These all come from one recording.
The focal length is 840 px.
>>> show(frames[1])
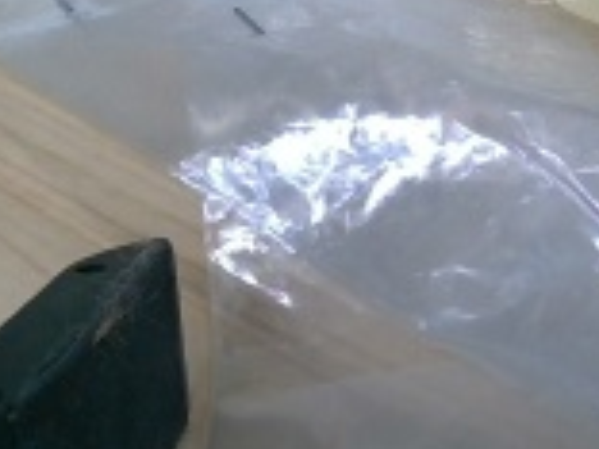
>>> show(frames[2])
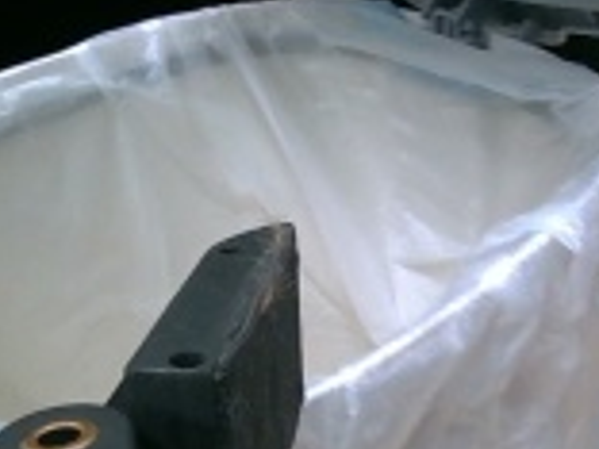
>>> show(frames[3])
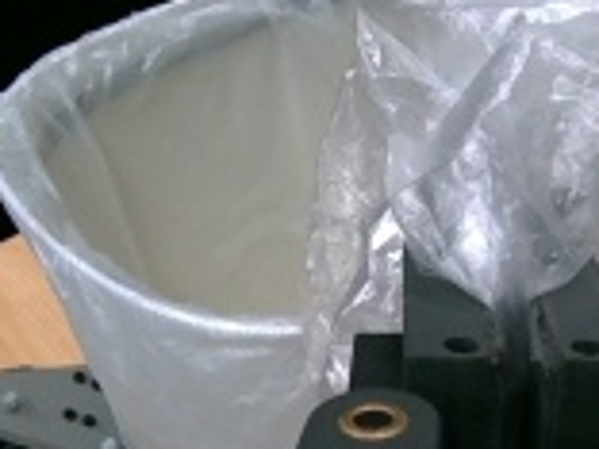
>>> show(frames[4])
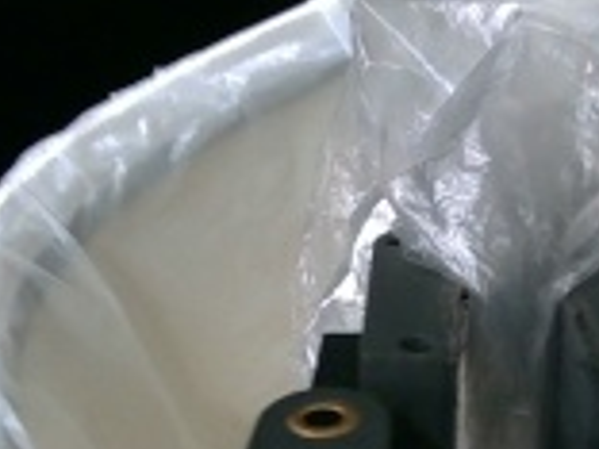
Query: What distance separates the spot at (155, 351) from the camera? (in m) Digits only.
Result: 0.208
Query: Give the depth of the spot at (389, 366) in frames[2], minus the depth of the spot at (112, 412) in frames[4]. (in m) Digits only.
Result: -0.042
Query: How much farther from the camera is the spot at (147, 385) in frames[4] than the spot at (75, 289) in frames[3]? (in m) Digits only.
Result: 0.030
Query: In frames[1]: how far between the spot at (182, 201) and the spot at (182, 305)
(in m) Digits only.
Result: 0.014
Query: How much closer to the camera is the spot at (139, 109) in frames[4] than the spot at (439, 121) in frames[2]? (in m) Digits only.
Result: 0.095
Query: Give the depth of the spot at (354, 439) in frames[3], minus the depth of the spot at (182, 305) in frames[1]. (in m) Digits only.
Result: -0.030
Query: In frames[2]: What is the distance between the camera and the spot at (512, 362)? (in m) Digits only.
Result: 0.170
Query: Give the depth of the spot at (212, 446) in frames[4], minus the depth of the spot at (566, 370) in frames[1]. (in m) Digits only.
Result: 0.150
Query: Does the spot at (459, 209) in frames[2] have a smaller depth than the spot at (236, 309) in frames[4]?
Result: No
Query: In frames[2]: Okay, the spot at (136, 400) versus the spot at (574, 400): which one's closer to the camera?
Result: spot at (136, 400)
